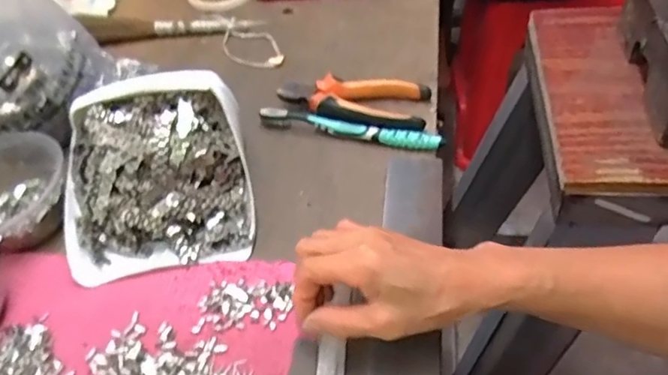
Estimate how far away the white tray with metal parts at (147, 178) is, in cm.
48.6
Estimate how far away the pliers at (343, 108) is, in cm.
57.5
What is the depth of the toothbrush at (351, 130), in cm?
55.6
